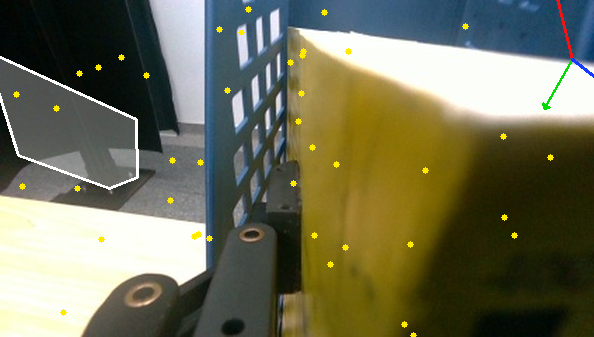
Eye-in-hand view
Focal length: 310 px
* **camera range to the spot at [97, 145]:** 1322 millimetres.
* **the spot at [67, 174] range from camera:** 1538 millimetres.
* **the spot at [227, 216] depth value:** 94 millimetres.
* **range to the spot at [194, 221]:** 1288 millimetres.
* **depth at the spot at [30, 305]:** 271 millimetres.
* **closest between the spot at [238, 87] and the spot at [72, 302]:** The spot at [238, 87].
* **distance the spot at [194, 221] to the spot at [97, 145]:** 545 millimetres.
